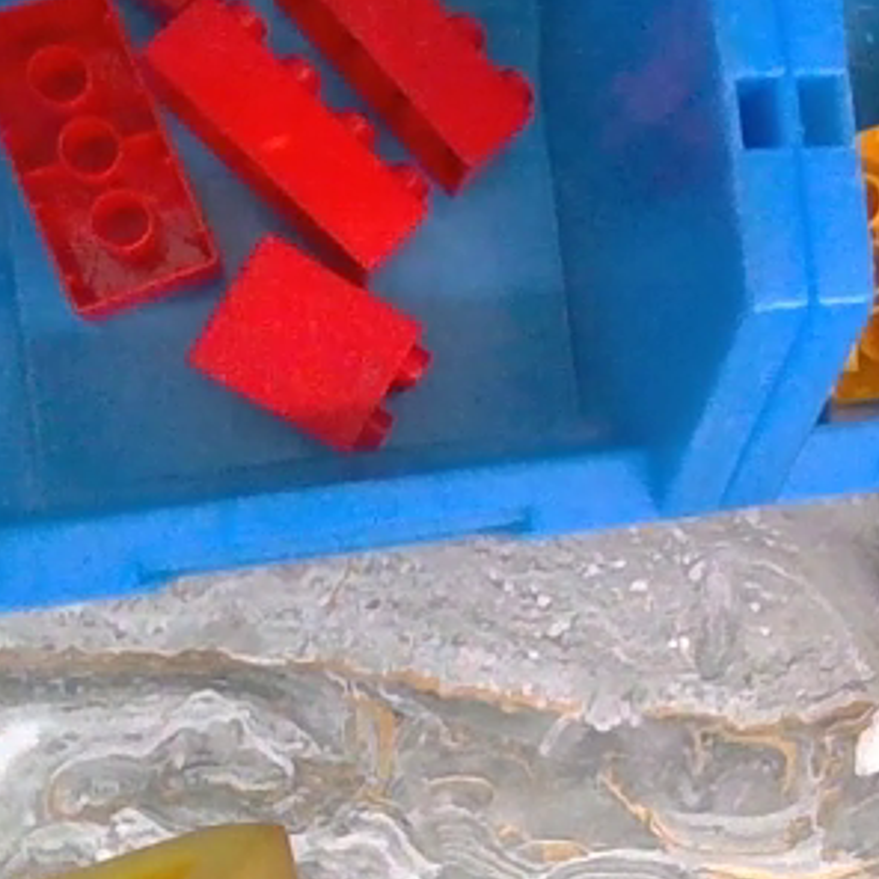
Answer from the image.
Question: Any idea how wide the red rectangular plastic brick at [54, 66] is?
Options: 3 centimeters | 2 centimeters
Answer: 3 centimeters

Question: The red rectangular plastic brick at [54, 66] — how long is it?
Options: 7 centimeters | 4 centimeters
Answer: 7 centimeters

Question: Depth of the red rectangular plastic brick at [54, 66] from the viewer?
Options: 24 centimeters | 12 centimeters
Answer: 24 centimeters

